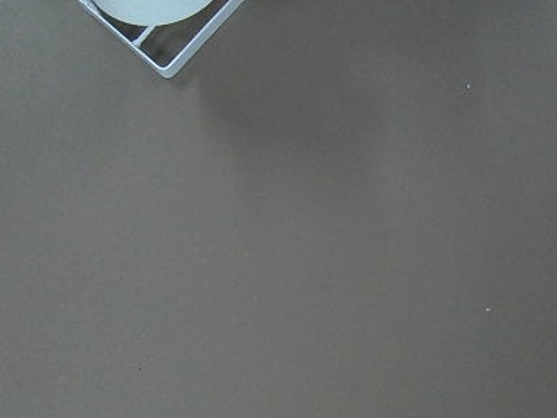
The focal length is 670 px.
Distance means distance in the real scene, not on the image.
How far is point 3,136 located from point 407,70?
257 millimetres

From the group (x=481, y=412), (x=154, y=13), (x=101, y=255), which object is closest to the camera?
(x=154, y=13)

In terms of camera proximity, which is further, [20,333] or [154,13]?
[20,333]

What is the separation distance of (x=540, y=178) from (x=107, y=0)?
10.61 inches

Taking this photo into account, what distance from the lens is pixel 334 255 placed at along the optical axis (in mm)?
413

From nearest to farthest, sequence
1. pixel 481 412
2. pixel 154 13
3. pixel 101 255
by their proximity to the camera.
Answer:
pixel 154 13
pixel 481 412
pixel 101 255

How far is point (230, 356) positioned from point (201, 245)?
2.78 inches

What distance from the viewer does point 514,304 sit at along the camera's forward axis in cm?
40.2

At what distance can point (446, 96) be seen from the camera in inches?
16.77

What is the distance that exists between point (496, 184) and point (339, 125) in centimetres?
10.5

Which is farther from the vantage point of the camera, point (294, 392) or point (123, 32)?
point (123, 32)

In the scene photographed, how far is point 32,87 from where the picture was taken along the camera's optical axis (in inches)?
17.31

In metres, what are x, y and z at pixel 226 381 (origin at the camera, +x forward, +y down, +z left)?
(0.404, 0.104, 0.032)

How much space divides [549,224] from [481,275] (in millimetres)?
53

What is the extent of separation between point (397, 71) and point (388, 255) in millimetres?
117

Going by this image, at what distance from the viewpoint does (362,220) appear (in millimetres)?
416

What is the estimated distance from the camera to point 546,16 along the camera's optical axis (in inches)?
16.99

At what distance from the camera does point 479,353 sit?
1.308 feet

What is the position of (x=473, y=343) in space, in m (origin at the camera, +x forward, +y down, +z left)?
(0.400, 0.082, -0.119)

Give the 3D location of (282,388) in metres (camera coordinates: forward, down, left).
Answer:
(0.401, 0.109, -0.003)

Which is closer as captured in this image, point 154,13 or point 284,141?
point 154,13

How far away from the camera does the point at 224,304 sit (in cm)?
41.1

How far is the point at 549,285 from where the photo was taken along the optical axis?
1.323ft
